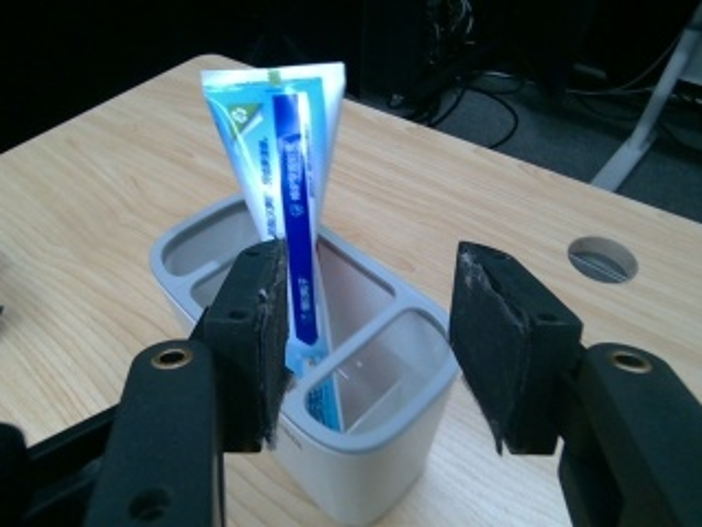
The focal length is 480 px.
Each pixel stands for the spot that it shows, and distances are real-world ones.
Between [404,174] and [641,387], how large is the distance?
39.1cm

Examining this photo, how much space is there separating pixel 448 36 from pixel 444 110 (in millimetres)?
251

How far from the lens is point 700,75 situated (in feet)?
4.472

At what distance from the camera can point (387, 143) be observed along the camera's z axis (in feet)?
1.565

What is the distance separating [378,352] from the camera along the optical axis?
0.220 meters

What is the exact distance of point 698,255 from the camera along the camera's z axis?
372 millimetres

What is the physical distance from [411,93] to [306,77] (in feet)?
5.145

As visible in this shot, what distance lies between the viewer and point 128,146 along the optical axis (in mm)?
484

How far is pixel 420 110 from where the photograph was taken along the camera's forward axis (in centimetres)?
173.1

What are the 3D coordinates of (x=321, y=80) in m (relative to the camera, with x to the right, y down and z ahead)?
(-0.012, -0.073, 0.191)

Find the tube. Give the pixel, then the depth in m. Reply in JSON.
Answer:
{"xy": [279, 141], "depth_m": 0.189}

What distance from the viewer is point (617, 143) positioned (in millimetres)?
1592

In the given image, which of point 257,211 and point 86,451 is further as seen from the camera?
point 257,211

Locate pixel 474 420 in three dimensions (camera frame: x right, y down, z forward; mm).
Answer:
(73, 94, 287)

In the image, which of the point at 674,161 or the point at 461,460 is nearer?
the point at 461,460

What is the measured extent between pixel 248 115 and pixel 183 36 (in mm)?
1076

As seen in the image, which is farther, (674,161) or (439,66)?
(439,66)

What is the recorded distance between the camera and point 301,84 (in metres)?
0.190
